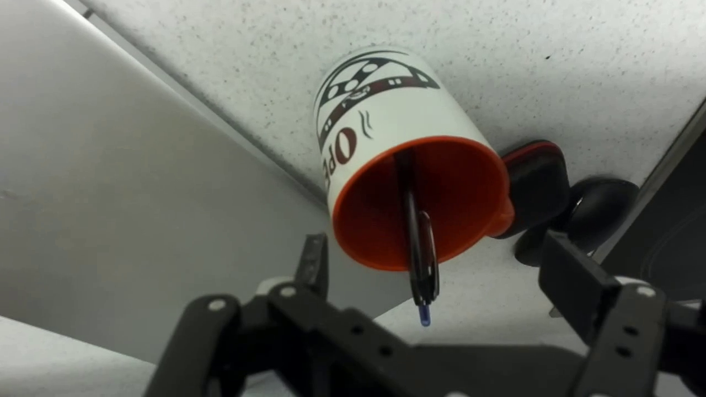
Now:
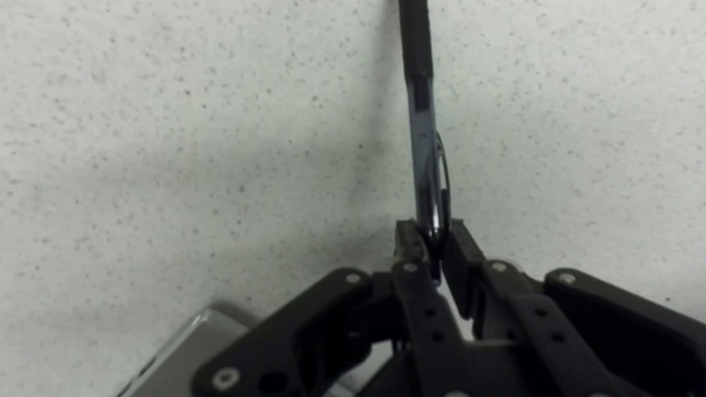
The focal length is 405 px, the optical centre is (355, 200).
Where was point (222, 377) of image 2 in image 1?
on the gripper
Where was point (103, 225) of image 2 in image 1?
out of view
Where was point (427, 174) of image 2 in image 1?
moved
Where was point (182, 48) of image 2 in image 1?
out of view
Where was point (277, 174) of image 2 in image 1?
out of view
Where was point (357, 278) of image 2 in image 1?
on the gripper
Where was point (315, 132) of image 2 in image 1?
out of view
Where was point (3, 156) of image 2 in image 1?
out of view
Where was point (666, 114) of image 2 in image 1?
out of view
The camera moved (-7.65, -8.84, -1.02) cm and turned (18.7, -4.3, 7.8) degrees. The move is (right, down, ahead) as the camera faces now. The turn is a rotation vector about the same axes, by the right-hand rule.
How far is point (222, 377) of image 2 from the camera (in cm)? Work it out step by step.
Same point in image 1: it moves with the camera, so can't triangulate
Estimated depth ≈ 8.4 cm
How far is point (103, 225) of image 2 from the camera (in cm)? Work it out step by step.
Same point in image 1: out of view, so can't triangulate
Estimated depth ≈ 18.8 cm
